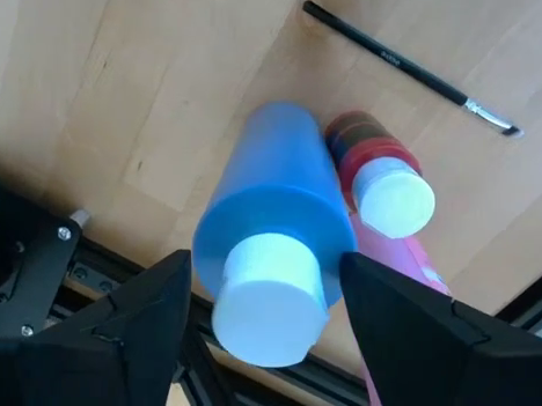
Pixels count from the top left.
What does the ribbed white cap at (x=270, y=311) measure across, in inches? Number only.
1.0
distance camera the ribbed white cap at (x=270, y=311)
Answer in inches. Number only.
3.5
